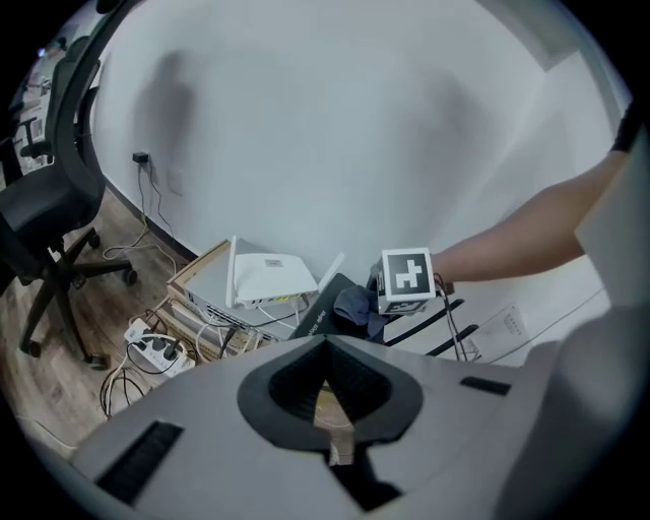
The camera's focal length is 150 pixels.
[request] Would you say the spot at pixel (313, 201) is behind the spot at pixel (238, 340), depth-wise, from the camera's view?
[a] Yes
[b] No
[reply] [a]
[request] From the camera's point of view, how much farther is the spot at pixel (225, 215) than the spot at pixel (294, 314)?
[a] 14.5cm
[b] 10.3cm
[reply] [a]
[request] The spot at pixel (373, 129) — depth?
[a] 41.4cm
[b] 25.9cm
[reply] [b]
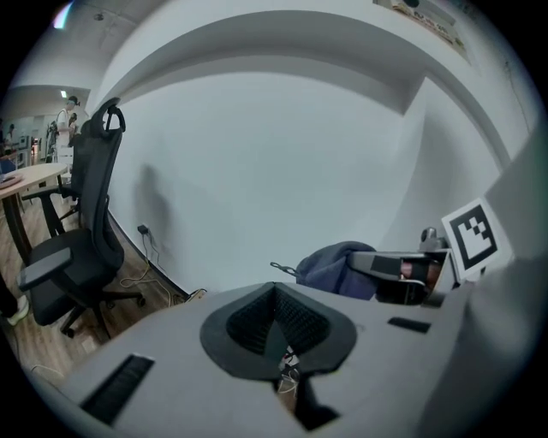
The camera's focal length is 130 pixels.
[request] Would you say the spot at pixel (274, 257) is behind the spot at pixel (177, 220), depth-wise, from the camera's view?
[a] Yes
[b] No
[reply] [b]
[request] The spot at pixel (384, 162) — depth?
[a] 141.6cm
[b] 29.9cm
[c] 308.2cm
[d] 65.1cm
[reply] [b]
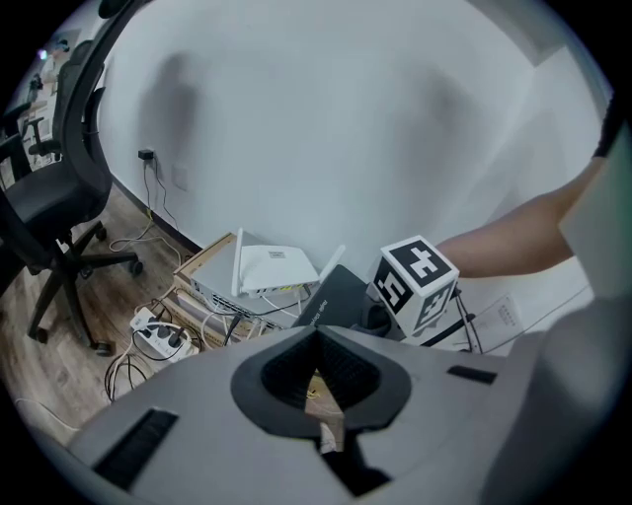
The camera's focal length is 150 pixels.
[request] Would you say the spot at pixel (375, 185) is behind the spot at pixel (198, 167), depth-wise, from the camera's view?
[a] No
[b] Yes
[reply] [a]
[request] The spot at pixel (206, 202) — depth?
[a] 46.1cm
[b] 26.4cm
[reply] [a]
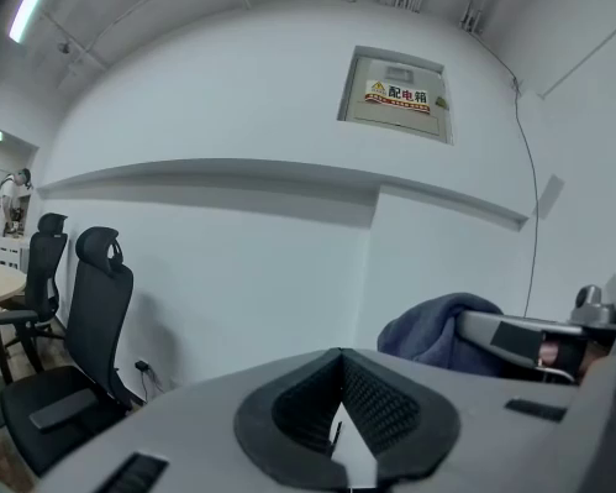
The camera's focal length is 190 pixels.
[request] Would you say the spot at pixel (370, 156) is behind the spot at pixel (204, 121), depth-wise, from the camera's view?
[a] No
[b] Yes
[reply] [a]
[request] The spot at pixel (377, 245) — depth?
[a] 213.4cm
[b] 59.0cm
[c] 139.0cm
[d] 90.6cm
[reply] [b]
